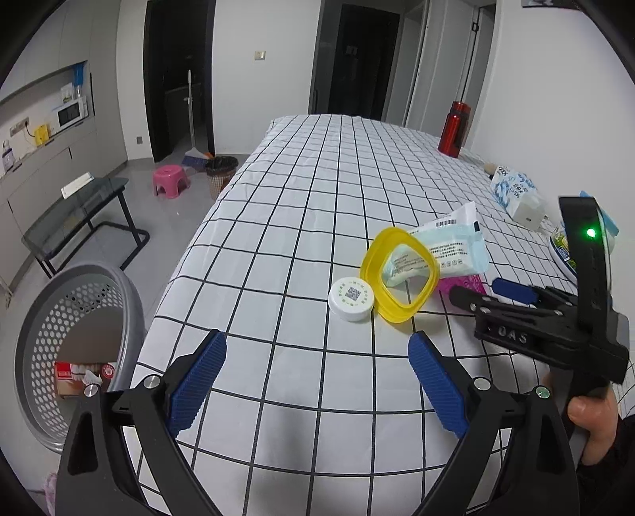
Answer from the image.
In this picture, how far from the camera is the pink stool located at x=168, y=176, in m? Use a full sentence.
The range from the camera to the pink stool located at x=168, y=176 is 1.495 m.
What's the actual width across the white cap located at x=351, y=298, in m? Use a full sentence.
Side to side, the width of the white cap located at x=351, y=298 is about 0.038 m.
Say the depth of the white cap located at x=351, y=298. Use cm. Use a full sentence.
From the viewpoint of this photo, the white cap located at x=351, y=298 is 19.8 cm away.
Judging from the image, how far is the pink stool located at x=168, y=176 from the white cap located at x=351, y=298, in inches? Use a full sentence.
The 3D distance between the pink stool located at x=168, y=176 and the white cap located at x=351, y=298 comes to 73.5 in.
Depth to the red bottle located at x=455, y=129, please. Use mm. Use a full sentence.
The red bottle located at x=455, y=129 is at a depth of 563 mm.
